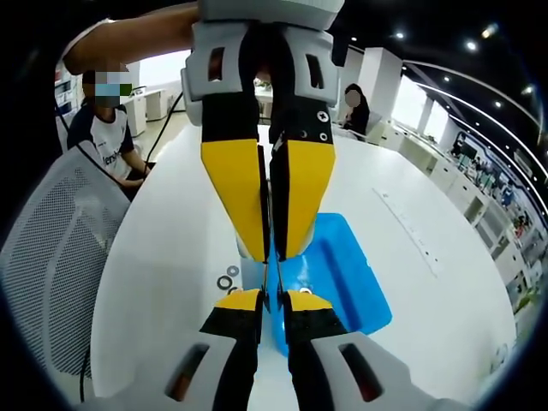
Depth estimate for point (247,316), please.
2.9 in
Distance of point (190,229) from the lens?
9.8 in
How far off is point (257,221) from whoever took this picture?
2.6 in
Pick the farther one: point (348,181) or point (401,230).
Point (348,181)
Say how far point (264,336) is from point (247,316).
4.8 in
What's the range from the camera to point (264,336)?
6.3 in
